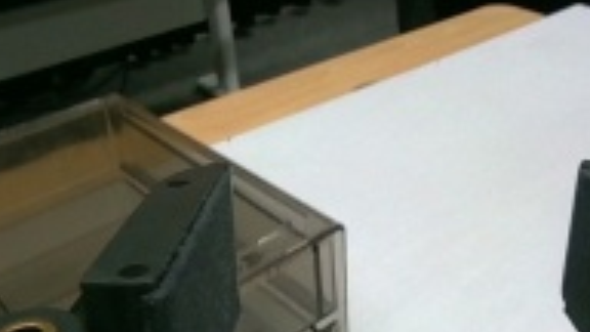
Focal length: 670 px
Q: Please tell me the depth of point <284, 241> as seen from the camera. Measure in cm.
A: Its depth is about 18.2 centimeters.
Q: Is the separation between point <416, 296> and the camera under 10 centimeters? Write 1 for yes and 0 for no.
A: 0
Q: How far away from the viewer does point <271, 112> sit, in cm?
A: Roughly 51.9 centimeters.
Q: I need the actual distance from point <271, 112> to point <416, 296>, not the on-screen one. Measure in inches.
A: Estimated: 9.6 inches.
